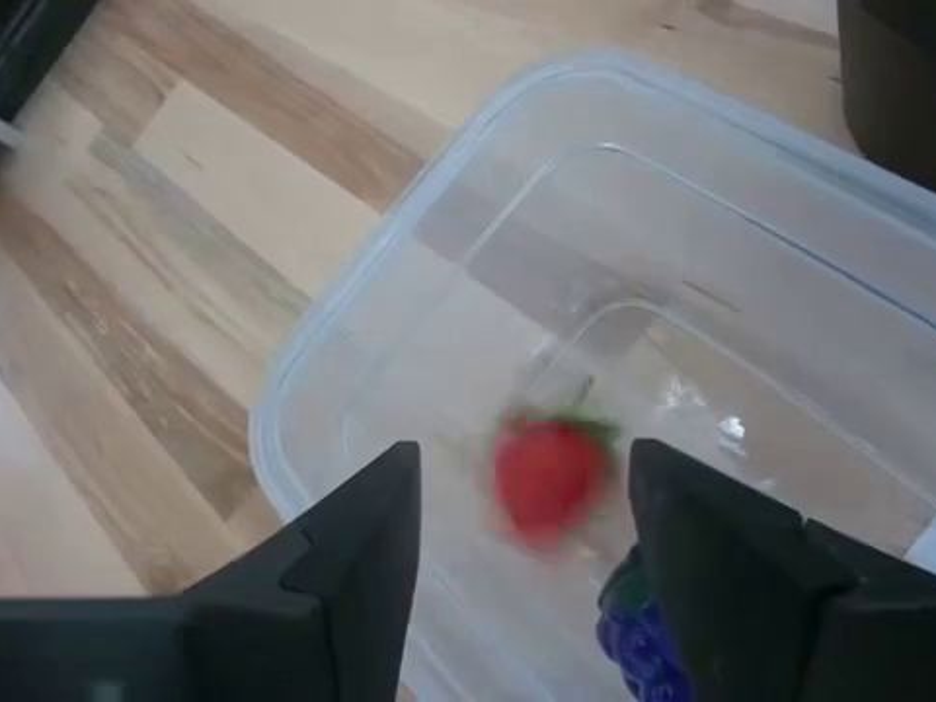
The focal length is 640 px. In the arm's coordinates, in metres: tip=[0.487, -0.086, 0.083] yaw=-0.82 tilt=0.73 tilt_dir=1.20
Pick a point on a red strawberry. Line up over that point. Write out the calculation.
Red strawberry: pixel (545, 496)
Going straight down, the gripper lands at: (613, 496)
Gap right in the image ≈ -0.021 m
Gap up in the image ≈ 0.000 m
Image right, in the arm's axes = (cos(yaw), sin(yaw)) = (cos(-0.82), sin(-0.82)) = (0.682, -0.731)
Image up, in the arm's axes = (-sin(yaw), cos(yaw)) = (0.731, 0.682)
Move = gap right × image right + gap up × image up = -0.021 × (0.682, -0.731) + 0.000 × (0.731, 0.682) = (-0.014, 0.015) m
New position = tip + move = (0.487, -0.086) + (-0.014, 0.015) = (0.473, -0.071) m
Distance to move = √((-0.014)² + 0.015²) = 0.021 m
Lined up before moving (within 0.02 m)? 0.021 ≥ 0.02, so no
